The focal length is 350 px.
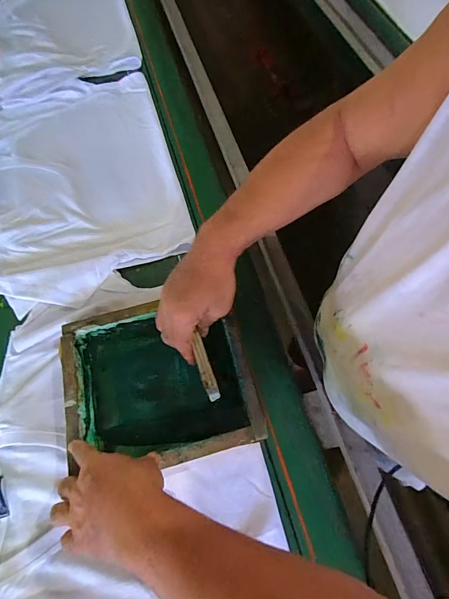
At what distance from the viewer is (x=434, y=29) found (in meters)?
0.275

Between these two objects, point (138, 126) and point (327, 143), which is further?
point (138, 126)

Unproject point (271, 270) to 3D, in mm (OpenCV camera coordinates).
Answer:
(79, -51, 578)

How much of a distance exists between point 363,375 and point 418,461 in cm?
8.9

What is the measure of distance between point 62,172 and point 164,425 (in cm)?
54.5

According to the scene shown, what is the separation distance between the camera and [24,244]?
65.7 cm

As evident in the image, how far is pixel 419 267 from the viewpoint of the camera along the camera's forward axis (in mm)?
284

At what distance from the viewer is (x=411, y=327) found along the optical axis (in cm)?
30.3

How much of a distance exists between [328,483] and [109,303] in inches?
16.95

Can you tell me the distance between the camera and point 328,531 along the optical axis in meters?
0.474

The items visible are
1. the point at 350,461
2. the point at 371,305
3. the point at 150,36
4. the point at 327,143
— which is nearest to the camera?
the point at 371,305

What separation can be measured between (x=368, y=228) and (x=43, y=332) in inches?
20.28

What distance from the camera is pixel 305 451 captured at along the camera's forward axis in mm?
525

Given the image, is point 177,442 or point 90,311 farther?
point 90,311

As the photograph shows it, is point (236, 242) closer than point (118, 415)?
Yes

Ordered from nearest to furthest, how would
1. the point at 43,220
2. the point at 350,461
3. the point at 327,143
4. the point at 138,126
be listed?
1. the point at 327,143
2. the point at 350,461
3. the point at 43,220
4. the point at 138,126

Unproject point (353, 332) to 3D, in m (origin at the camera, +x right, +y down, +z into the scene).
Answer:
(0.143, 0.035, 0.381)

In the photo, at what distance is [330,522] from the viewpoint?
480 mm

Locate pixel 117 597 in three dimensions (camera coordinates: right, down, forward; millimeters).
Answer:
(-129, 360, 457)

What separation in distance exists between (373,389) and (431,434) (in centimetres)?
7.3

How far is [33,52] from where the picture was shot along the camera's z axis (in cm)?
86.8

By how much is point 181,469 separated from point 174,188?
483mm

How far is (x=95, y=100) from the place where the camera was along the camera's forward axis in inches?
31.55
